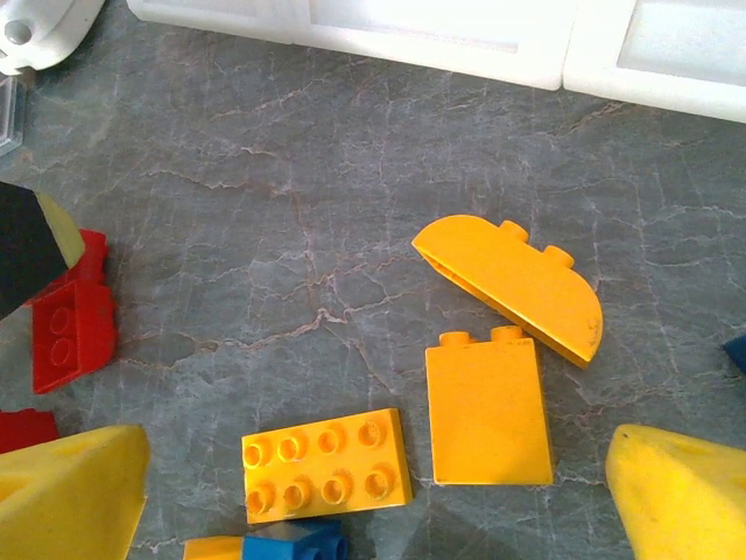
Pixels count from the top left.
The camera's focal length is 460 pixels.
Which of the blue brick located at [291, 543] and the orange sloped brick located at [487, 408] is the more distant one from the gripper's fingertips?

blue brick

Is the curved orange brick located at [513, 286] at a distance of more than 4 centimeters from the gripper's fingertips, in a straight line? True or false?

True

